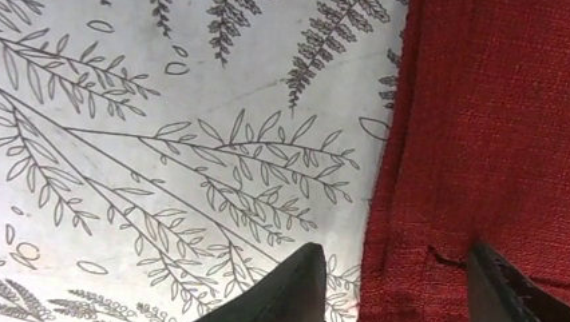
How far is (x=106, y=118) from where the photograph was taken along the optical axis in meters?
0.143

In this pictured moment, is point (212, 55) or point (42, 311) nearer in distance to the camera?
point (212, 55)

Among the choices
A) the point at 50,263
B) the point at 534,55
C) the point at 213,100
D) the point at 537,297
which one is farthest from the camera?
the point at 50,263

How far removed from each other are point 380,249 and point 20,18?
0.096m

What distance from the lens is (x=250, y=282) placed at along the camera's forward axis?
16.7cm

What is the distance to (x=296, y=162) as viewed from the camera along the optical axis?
0.469 ft

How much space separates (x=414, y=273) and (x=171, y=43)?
0.082 m

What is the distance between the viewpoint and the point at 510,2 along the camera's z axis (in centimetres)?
11.2

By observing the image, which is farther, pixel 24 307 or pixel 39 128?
pixel 24 307

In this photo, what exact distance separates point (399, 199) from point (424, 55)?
38mm

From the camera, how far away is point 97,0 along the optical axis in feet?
0.420

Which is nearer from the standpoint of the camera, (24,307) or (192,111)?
(192,111)

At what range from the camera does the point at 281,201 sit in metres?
0.150

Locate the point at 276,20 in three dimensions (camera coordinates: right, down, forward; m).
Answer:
(-0.001, -0.029, 0.124)

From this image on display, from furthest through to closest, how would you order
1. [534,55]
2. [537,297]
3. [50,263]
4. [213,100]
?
1. [50,263]
2. [213,100]
3. [534,55]
4. [537,297]

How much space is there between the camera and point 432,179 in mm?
137

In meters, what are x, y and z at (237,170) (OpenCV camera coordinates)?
(-0.011, 0.002, 0.146)

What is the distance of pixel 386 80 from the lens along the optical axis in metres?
0.128

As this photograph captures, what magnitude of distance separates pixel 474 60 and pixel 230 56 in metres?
0.052

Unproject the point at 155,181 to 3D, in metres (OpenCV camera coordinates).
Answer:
(-0.031, 0.005, 0.151)

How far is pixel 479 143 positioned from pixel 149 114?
3.01 inches

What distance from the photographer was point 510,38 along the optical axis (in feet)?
0.379

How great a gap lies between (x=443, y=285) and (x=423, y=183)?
0.034 meters
